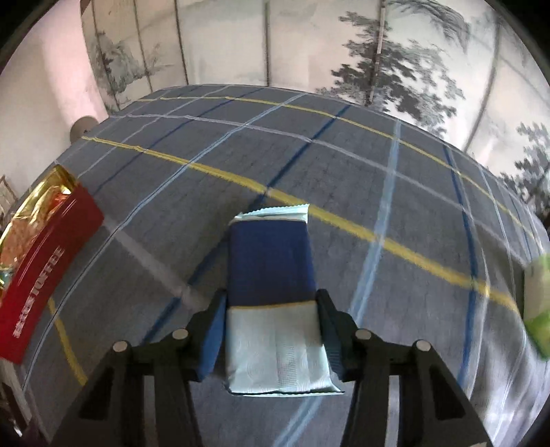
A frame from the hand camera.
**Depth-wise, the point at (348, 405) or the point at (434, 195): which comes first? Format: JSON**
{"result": "point at (348, 405)"}

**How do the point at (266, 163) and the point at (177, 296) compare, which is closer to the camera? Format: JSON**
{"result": "point at (177, 296)"}

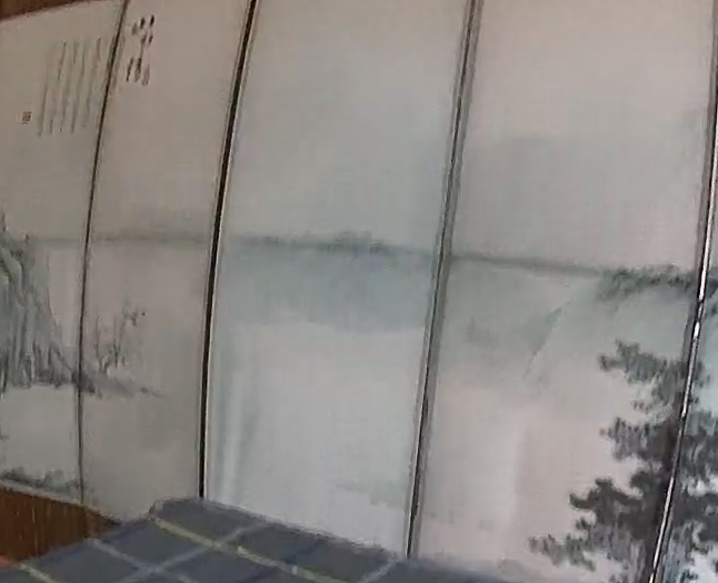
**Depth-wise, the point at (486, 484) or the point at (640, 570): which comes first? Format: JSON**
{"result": "point at (640, 570)"}

